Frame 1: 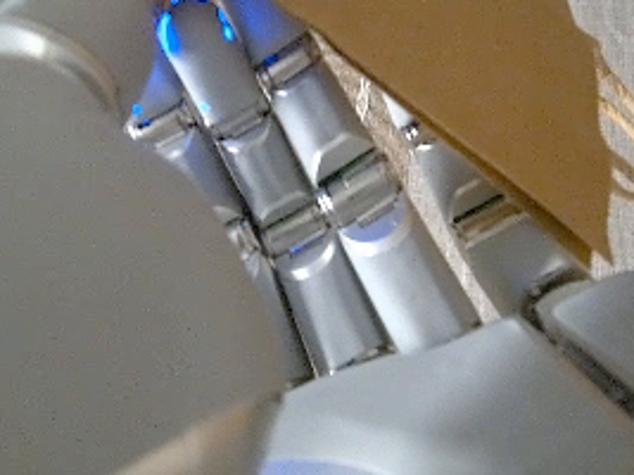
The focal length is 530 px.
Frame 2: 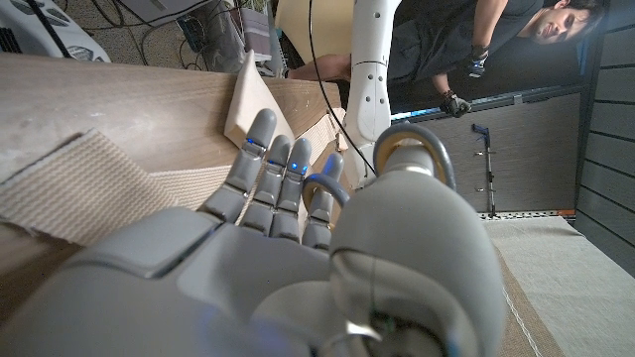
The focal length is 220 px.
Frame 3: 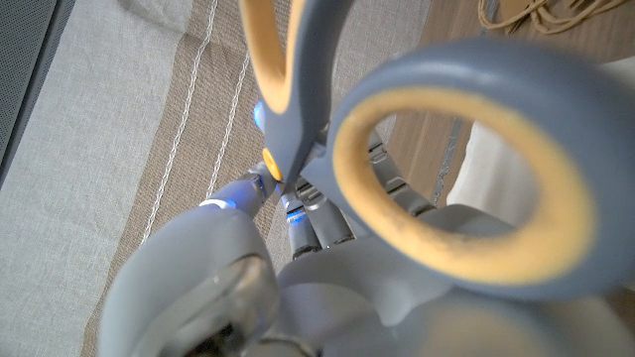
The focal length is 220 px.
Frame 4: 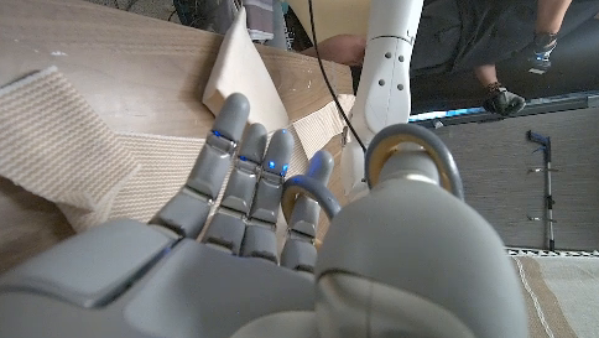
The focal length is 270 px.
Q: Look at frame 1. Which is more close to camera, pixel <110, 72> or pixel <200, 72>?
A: Pixel <110, 72>.
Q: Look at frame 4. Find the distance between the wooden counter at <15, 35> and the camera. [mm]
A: Around 172 millimeters.
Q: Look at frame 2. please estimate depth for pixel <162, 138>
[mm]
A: Around 209 millimeters.
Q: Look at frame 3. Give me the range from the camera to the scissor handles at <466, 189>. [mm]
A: Around 221 millimeters.
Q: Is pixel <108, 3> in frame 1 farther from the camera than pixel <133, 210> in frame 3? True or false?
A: False.
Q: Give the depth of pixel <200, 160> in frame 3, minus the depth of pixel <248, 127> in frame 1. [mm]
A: 417 millimeters.
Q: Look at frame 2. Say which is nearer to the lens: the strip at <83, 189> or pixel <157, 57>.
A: The strip at <83, 189>.
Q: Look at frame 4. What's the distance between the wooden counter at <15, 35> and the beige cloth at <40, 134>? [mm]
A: Around 55 millimeters.
